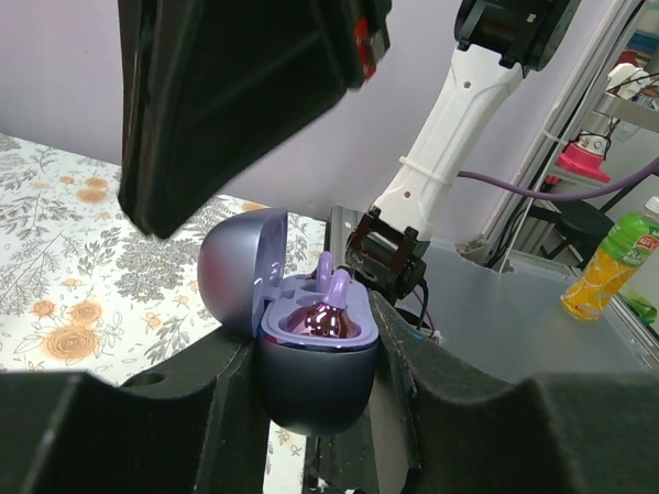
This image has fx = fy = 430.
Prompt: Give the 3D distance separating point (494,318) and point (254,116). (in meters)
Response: Straight line: 0.599 metres.

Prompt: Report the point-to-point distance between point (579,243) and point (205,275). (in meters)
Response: Around 2.015 metres.

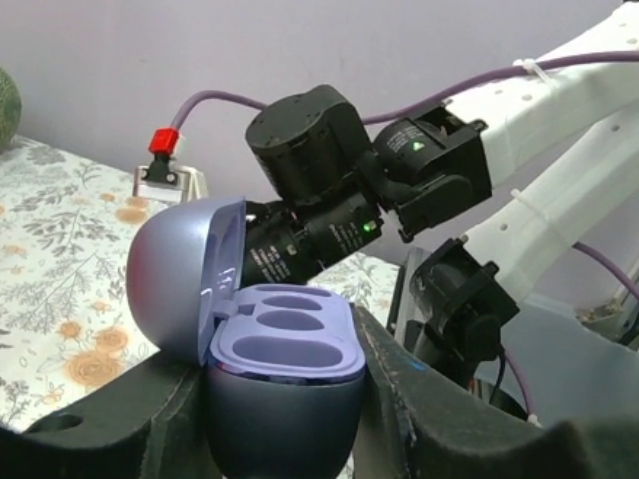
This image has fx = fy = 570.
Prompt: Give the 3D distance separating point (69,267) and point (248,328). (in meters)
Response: Straight line: 0.550 metres.

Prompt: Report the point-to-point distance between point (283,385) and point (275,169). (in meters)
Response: Around 0.289 metres.

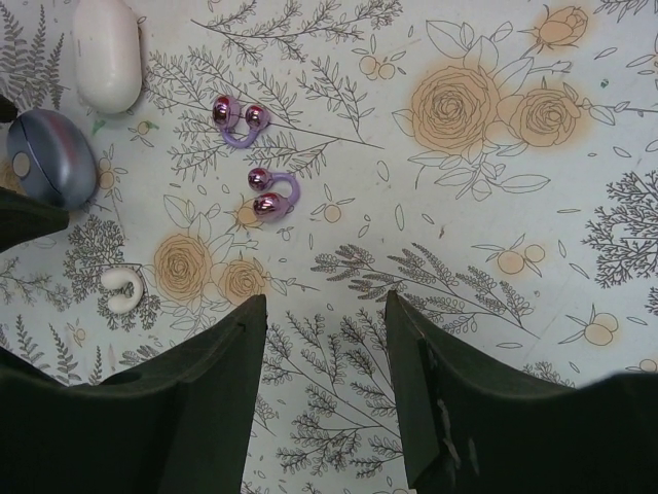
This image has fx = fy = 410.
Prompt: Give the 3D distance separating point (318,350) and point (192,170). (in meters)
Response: Straight line: 0.126 metres.

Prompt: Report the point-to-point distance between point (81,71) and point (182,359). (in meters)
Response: Around 0.220 metres.

